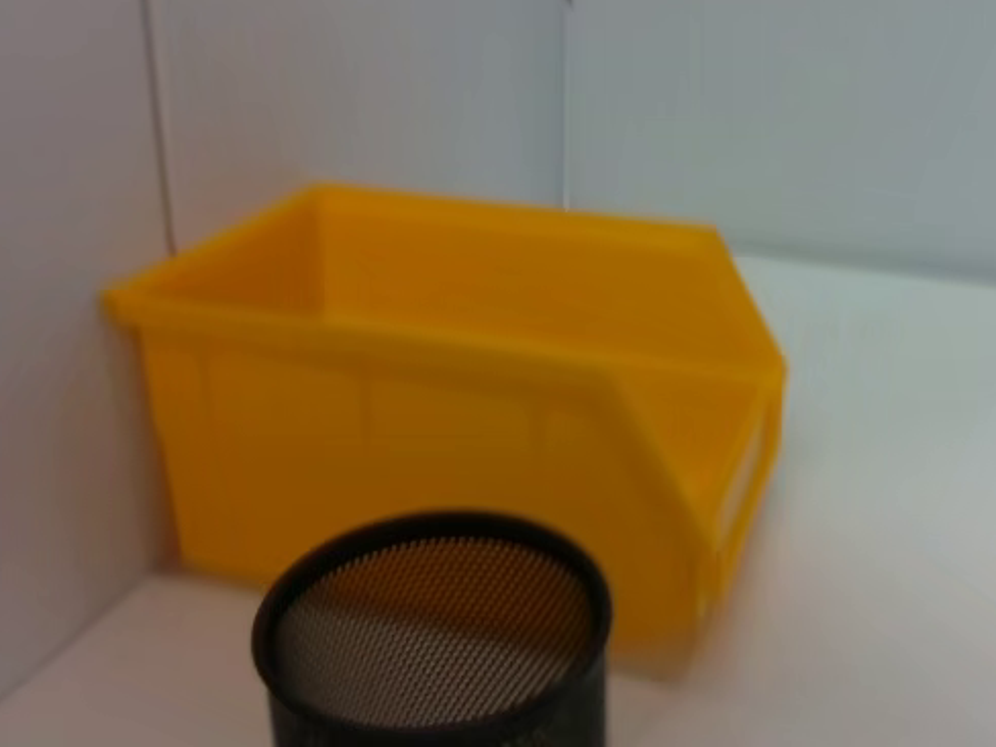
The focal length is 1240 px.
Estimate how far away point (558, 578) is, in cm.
32.1
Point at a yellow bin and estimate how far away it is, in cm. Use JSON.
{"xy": [362, 358], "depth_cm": 40.8}
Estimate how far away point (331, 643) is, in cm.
32.0
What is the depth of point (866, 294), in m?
0.76
